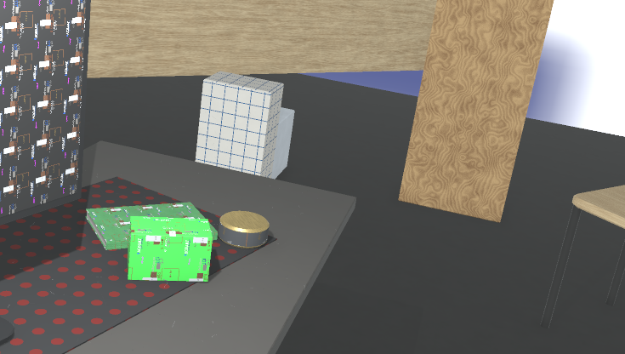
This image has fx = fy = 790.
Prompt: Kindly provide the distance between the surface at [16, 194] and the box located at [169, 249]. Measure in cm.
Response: 23.8

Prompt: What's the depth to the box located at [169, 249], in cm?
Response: 115.7

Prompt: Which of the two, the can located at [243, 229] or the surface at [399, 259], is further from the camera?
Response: surface at [399, 259]

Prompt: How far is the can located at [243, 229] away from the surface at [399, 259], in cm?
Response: 170.1

